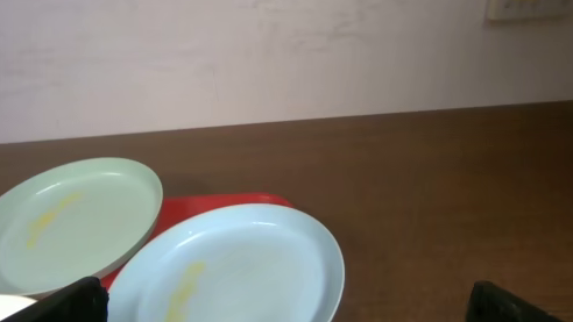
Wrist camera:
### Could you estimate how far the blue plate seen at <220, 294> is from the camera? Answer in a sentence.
The distance from the camera to the blue plate seen at <220, 294> is 30.5 cm.

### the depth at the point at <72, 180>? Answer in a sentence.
Seen from the camera, the point at <72, 180> lies at a depth of 44.3 cm.

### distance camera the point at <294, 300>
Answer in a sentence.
The depth of the point at <294, 300> is 28.8 cm.

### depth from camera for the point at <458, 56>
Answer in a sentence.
The point at <458, 56> sits 60.3 cm from the camera.

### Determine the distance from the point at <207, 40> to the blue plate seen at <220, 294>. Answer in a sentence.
The distance of the point at <207, 40> from the blue plate seen at <220, 294> is about 39.8 cm.

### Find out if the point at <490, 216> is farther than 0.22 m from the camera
Yes.

